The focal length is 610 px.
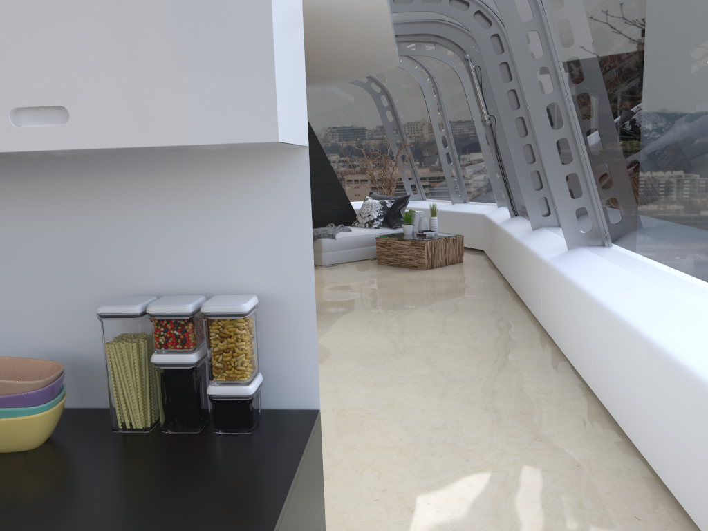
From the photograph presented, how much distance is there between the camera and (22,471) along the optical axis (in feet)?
4.26

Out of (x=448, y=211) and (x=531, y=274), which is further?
(x=448, y=211)

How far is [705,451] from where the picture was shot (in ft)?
7.49

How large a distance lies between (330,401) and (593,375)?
5.33ft

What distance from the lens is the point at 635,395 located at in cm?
301

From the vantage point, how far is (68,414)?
1.60 metres

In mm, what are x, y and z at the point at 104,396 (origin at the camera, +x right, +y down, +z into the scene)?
(-669, 351, 1641)

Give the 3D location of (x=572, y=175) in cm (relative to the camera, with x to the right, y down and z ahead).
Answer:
(198, -82, 556)

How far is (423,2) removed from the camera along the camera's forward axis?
21.2ft

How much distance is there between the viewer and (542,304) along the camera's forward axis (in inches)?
206

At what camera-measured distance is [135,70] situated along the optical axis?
115cm

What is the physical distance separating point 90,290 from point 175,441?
1.55 feet

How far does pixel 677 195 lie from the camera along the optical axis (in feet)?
11.0

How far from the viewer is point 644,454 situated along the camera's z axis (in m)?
2.90

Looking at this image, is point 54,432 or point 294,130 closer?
point 294,130

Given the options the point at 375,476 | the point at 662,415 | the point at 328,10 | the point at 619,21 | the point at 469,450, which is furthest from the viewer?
the point at 328,10

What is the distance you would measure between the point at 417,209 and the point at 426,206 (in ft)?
0.66

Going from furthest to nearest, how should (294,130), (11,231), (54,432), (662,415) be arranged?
(662,415) → (11,231) → (54,432) → (294,130)

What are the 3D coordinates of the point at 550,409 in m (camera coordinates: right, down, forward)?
(1.16, 0.86, 3.64)

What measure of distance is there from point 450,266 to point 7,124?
780 cm

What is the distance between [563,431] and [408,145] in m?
9.16

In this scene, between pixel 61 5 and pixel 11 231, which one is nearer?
pixel 61 5

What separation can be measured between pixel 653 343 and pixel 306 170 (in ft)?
6.73
